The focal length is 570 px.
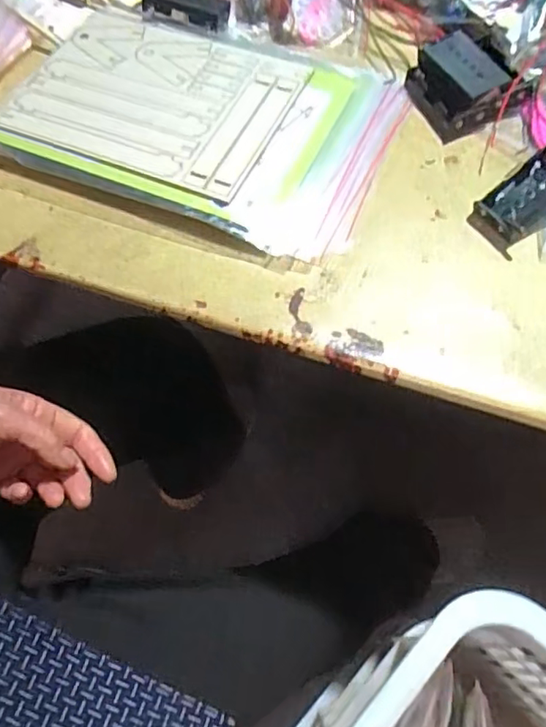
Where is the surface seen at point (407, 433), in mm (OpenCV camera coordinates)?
(228, 119, 971)

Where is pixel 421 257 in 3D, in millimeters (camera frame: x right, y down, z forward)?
(89, -63, 346)

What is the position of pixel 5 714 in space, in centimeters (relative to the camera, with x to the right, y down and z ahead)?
(-18.1, 23.8, 38.1)

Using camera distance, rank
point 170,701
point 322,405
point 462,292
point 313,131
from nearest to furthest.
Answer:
point 462,292 → point 313,131 → point 170,701 → point 322,405

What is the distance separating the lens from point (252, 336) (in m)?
0.33

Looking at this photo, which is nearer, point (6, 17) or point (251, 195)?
point (251, 195)

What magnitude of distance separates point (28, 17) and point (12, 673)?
477mm

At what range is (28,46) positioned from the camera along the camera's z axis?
0.45 meters

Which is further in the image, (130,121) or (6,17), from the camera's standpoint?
(6,17)

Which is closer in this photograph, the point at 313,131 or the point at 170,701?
the point at 313,131

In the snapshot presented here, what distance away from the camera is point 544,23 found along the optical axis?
1.279 ft

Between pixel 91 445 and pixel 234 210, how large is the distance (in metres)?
0.21

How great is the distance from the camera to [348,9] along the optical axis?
1.408 ft

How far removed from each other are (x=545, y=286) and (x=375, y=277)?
96 millimetres

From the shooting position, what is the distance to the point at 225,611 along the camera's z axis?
49.6 centimetres

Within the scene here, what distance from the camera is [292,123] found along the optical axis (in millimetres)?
375

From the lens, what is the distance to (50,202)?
37.6cm

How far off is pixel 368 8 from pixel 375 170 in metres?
0.15

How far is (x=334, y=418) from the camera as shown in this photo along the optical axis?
98.8 cm

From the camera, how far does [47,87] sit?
399mm

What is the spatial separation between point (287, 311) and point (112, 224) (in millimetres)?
129

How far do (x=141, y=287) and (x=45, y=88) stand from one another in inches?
6.81

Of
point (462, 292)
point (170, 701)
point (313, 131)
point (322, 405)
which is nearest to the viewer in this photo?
point (462, 292)
